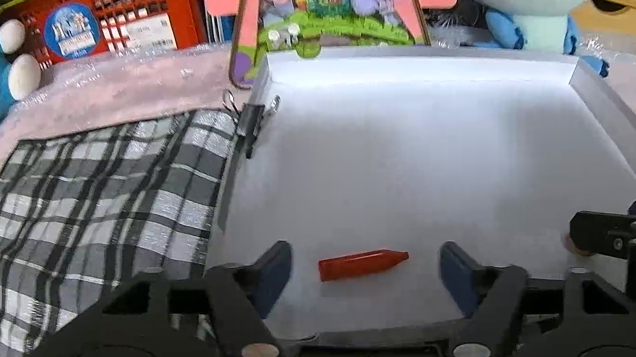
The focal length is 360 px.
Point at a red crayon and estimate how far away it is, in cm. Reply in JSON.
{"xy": [363, 265], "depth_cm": 17.2}
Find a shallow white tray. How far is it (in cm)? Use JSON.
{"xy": [419, 156], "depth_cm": 23.7}
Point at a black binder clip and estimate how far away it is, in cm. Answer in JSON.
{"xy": [252, 120], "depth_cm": 21.9}
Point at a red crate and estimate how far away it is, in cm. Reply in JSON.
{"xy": [110, 7], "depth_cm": 30.4}
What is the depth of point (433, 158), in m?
0.236
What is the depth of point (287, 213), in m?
0.201
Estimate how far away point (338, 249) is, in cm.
18.5
